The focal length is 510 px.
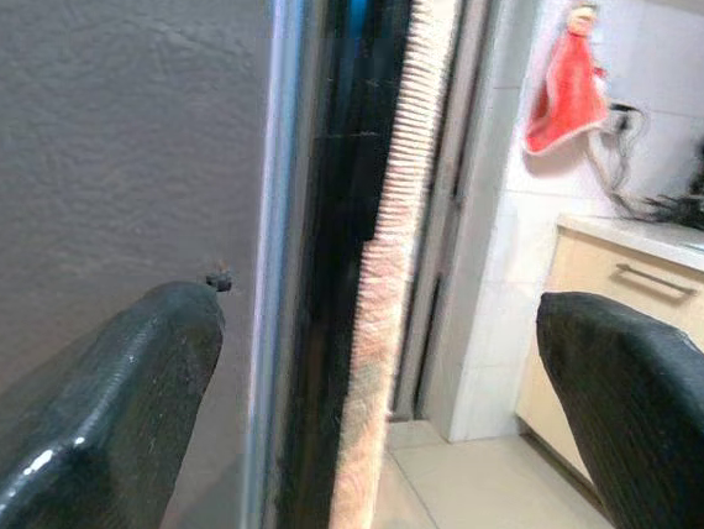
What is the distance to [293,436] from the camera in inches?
5.76

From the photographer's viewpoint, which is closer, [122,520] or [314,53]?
[122,520]

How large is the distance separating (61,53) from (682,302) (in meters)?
1.18

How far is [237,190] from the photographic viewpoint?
11.1cm

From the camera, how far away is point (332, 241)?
0.13m

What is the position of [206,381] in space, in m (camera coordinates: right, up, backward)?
(-0.027, -0.021, -0.092)

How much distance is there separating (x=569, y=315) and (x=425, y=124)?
0.212 ft

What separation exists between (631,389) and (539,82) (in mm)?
1171

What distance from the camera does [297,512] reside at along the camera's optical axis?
0.16 meters

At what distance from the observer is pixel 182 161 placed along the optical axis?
0.348ft

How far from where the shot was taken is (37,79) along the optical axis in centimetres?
9.8

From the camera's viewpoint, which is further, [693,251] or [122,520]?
[693,251]

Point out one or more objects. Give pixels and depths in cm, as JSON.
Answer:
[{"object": "fridge", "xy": [335, 208], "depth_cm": 12.2}]

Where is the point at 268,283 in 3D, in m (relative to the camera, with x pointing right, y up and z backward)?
(-0.021, -0.005, -0.124)

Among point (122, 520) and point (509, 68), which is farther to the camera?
point (509, 68)

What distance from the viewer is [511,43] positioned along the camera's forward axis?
44.18 inches

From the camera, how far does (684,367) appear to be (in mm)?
67

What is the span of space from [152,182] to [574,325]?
0.09 metres
